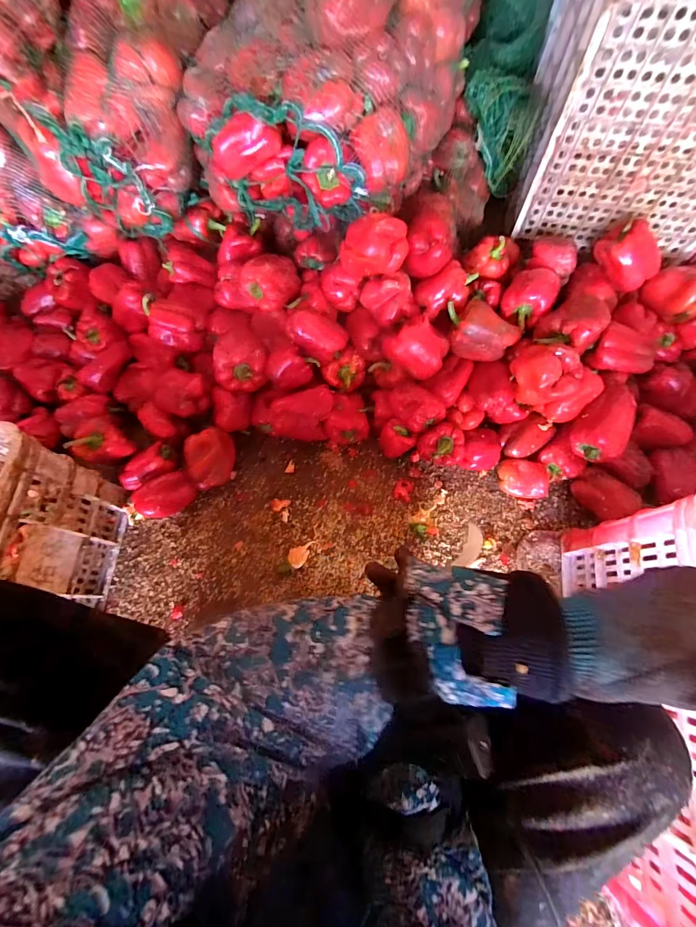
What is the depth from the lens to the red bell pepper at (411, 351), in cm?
67.5
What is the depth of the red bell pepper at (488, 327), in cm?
67.5
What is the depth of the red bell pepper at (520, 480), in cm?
74.1
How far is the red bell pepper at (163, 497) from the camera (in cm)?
74.3
